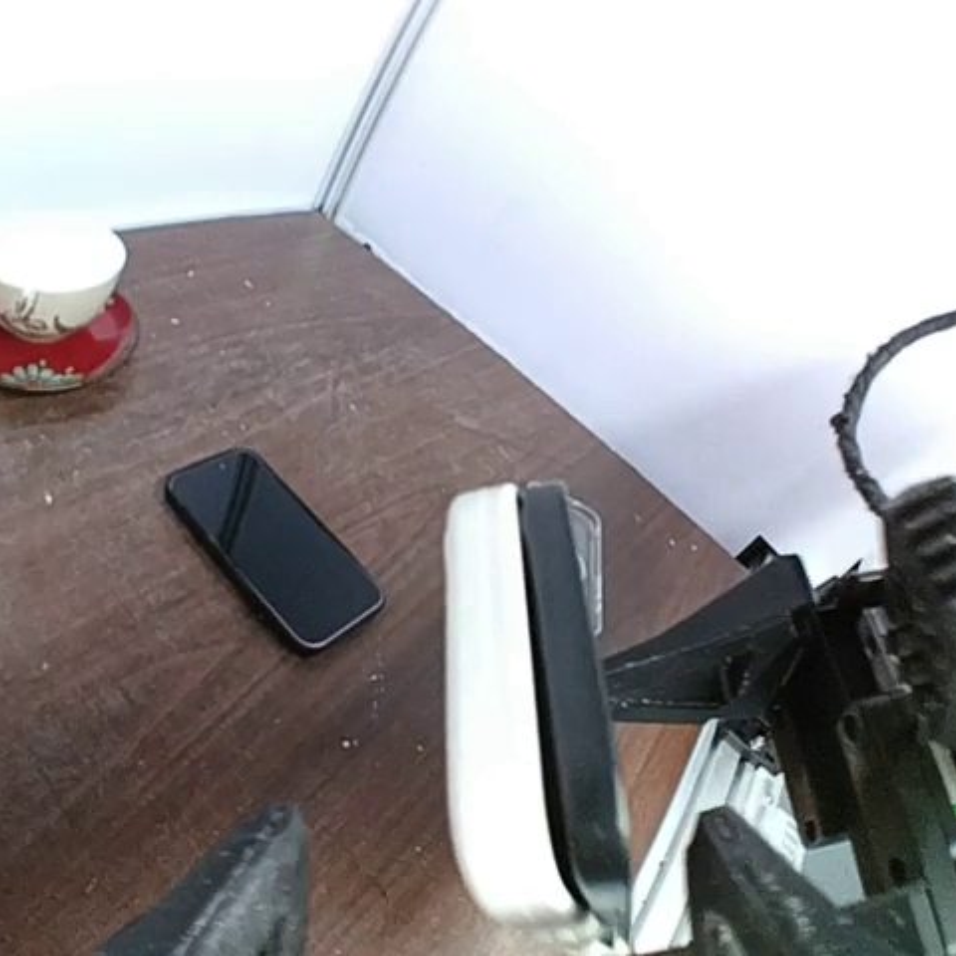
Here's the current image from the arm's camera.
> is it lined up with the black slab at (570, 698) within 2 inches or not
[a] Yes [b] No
a
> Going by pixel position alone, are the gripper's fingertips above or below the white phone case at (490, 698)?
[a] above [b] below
b
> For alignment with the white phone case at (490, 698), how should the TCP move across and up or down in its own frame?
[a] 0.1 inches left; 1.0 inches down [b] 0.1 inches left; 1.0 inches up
b
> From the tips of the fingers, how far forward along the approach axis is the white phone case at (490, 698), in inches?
0.2 inches.
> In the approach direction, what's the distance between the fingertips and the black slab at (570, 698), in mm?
5 millimetres.
